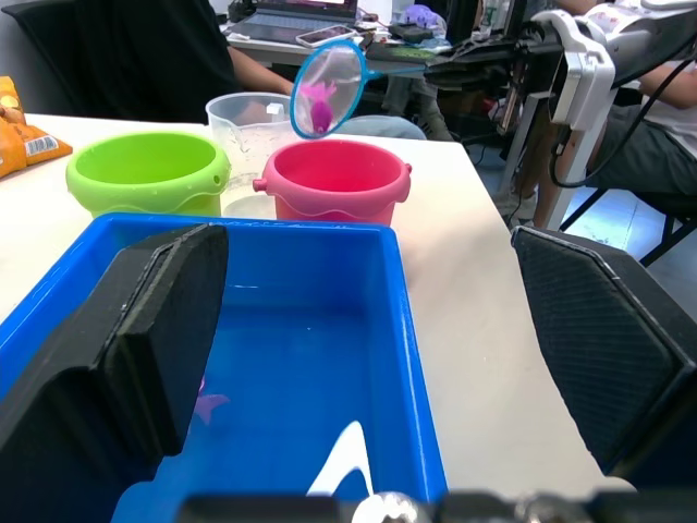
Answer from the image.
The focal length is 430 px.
Seen from the camera, pixel 424,21 lies at a depth of 1.276 m.
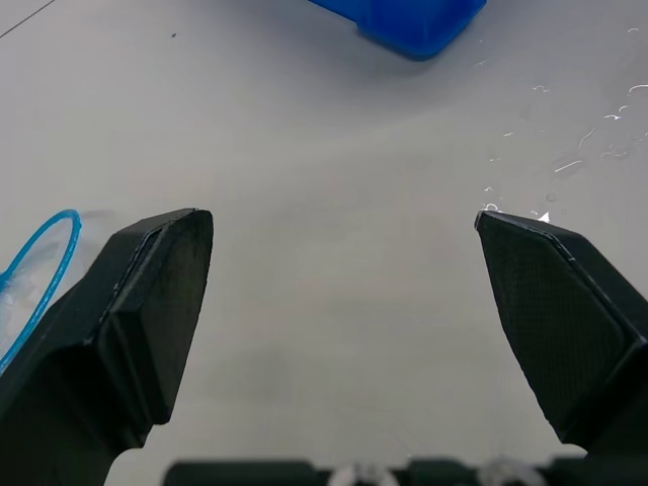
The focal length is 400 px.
Seen from the camera, pixel 497,284 lies at a depth of 0.090 m.
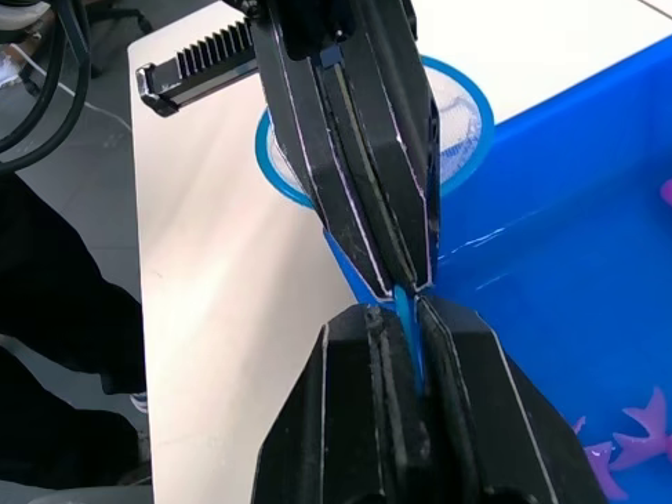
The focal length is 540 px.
Seen from the camera, pixel 207,369 lies at a depth of 0.315 m.
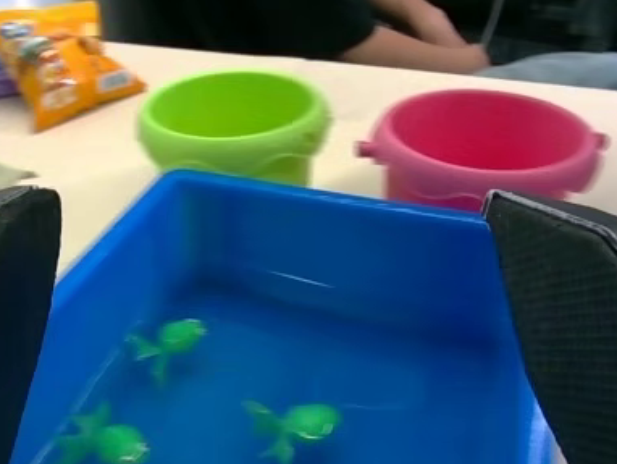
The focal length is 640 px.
Seen from the camera, pixel 524,99 lies at a depth of 0.382 m.
